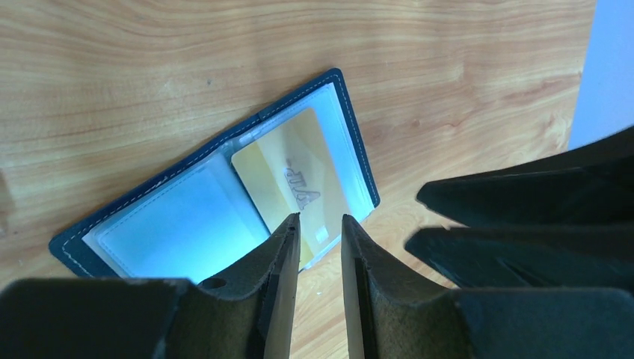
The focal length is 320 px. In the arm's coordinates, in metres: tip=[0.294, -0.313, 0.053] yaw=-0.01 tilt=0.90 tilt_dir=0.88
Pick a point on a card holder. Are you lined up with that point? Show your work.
Card holder: pixel (181, 226)
Spot straight below the gripper: (279, 202)
Gap right in the picture ≈ -0.051 m
Gap up in the picture ≈ -0.003 m
Picture right, in the arm's axes = (cos(yaw), sin(yaw)) = (cos(-0.01), sin(-0.01)) = (1.000, -0.010)
Picture up, in the arm's axes = (-sin(yaw), cos(yaw)) = (0.010, 1.000)
Move = gap right × picture right + gap up × picture up = -0.051 × (1.000, -0.010) + (-0.003) × (0.010, 1.000) = (-0.051, -0.002) m
Target = tip + move = (0.294, -0.313) + (-0.051, -0.002) = (0.243, -0.315) m
Distance to move = √((-0.051)² + (-0.002)²) = 0.051 m
Lined up (within 0.02 m)? 0.051 ≥ 0.02, so no
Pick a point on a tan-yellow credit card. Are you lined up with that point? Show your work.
Tan-yellow credit card: pixel (285, 167)
Spot straight below the gripper: (279, 202)
Gap right in the picture ≈ 0.004 m
Gap up in the picture ≈ 0.018 m
Picture right, in the arm's axes = (cos(yaw), sin(yaw)) = (cos(-0.01), sin(-0.01)) = (1.000, -0.010)
Picture up, in the arm's axes = (-sin(yaw), cos(yaw)) = (0.010, 1.000)
Move = gap right × picture right + gap up × picture up = 0.004 × (1.000, -0.010) + 0.018 × (0.010, 1.000) = (0.004, 0.018) m
Target = tip + move = (0.294, -0.313) + (0.004, 0.018) = (0.298, -0.295) m
Distance to move = √(0.004² + 0.018²) = 0.018 m
Lined up (within 0.02 m)? 0.018 < 0.02, so yes
